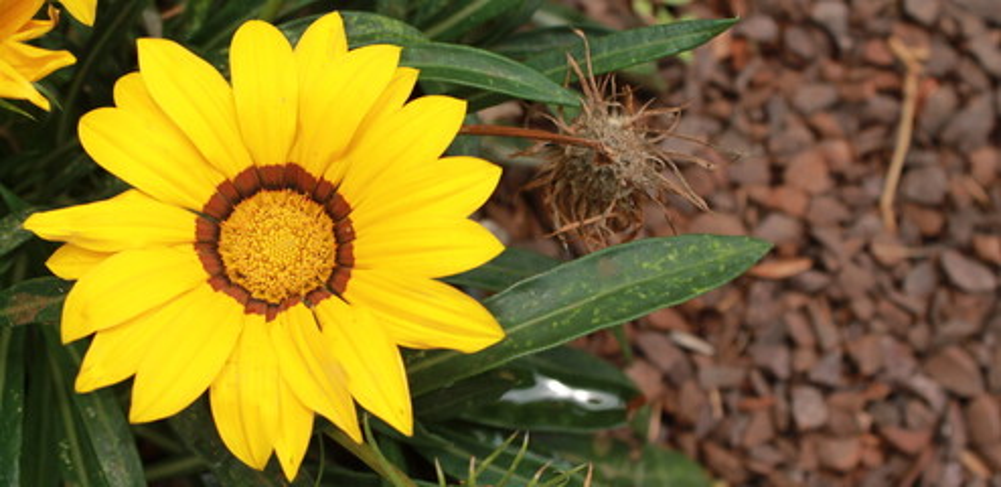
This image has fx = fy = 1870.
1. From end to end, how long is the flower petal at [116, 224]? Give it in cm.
I'd say 2.6 cm.
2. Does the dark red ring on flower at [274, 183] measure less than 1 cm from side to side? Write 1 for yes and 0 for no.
0
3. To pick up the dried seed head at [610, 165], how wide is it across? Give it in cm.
2.7 cm, roughly.
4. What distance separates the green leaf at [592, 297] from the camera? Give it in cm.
That's 32.3 cm.
